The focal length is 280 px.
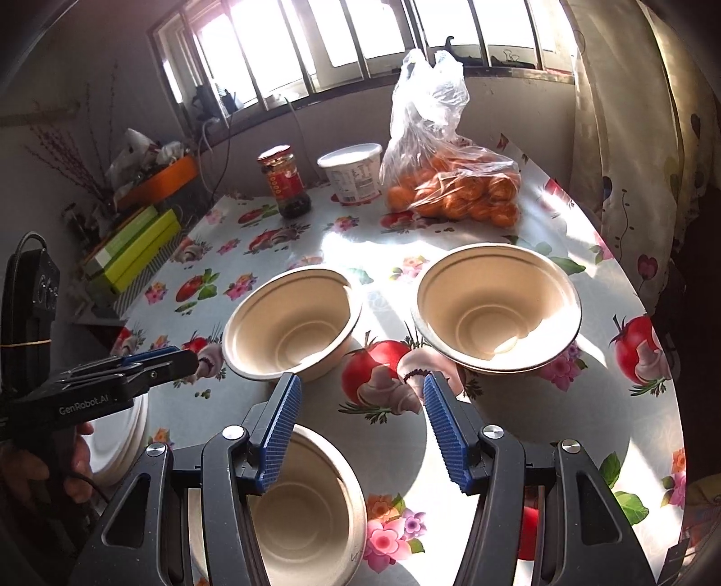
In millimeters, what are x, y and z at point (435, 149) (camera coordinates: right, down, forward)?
(109, -224, 340)

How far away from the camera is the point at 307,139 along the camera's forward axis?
60.0 centimetres

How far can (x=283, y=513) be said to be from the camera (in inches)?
6.11

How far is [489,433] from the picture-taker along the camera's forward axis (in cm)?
7.3

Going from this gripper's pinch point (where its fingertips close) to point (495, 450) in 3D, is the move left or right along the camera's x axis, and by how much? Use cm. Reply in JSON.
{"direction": "right", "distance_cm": 3.8}

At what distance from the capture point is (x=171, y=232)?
0.623 m

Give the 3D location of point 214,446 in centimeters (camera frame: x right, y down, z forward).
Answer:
(-4.4, 4.2, 6.8)

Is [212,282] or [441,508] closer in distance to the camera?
[441,508]

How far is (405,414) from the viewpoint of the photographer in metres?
0.194

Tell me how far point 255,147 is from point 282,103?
144 mm

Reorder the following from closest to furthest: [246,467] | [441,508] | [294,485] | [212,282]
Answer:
[246,467] < [441,508] < [294,485] < [212,282]

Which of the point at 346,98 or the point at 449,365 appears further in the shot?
the point at 346,98

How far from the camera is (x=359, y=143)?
586 mm

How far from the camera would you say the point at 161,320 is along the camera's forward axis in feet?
1.284

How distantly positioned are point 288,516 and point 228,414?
118 millimetres

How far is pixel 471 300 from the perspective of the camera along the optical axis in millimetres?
237

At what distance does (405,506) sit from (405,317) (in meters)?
0.168

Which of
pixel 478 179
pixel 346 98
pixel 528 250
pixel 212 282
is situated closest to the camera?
pixel 528 250

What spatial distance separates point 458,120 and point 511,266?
168 millimetres

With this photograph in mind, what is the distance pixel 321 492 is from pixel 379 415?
7.3 centimetres

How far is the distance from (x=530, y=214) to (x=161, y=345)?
1.876 feet

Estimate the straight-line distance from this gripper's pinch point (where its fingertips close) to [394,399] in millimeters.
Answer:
88

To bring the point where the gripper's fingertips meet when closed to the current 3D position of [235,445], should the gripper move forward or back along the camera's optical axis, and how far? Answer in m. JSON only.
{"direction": "back", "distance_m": 0.060}

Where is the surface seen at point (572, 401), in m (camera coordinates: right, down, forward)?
(0.161, 0.071, 0.155)

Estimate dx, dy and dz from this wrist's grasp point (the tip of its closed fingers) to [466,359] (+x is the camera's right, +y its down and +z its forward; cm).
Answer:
(6.2, -0.6, 2.4)

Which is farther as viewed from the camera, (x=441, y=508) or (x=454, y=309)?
(x=454, y=309)

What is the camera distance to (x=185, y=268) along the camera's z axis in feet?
1.647
